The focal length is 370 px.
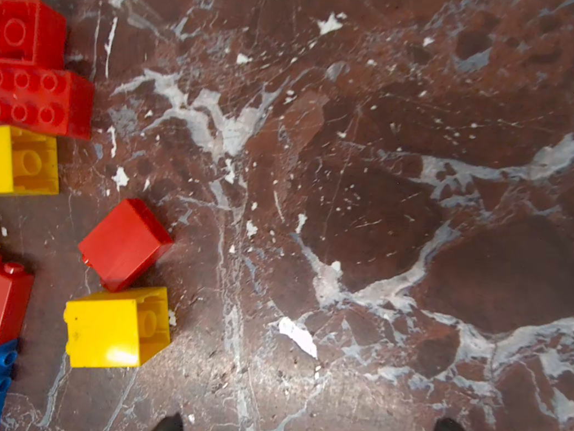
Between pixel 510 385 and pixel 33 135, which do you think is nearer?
pixel 510 385

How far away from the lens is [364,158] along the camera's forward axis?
19.8cm

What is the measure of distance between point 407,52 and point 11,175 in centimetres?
21.4

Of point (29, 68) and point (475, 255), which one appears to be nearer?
point (475, 255)

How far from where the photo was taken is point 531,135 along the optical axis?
0.600ft

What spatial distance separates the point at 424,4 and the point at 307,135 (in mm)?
86

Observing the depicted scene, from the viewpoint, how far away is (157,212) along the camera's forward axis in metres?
0.22

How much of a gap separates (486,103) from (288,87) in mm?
103

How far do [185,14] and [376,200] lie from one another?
14.4 centimetres

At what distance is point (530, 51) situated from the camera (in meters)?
0.18

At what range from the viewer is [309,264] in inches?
8.04

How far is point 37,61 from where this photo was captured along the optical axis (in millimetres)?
205

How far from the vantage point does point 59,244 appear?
0.759 ft

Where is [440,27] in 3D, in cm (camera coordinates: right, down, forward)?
(7.9, -9.0, 19.0)

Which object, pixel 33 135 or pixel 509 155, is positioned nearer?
pixel 509 155

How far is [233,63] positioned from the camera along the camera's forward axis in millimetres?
209

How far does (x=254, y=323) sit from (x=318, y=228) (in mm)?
62

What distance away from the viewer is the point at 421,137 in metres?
0.19

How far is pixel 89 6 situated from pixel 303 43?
0.13m

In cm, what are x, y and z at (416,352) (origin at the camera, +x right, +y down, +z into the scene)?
(6.9, 6.8, 19.5)

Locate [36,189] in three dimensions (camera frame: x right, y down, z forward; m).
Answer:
(-0.140, -0.014, 0.217)
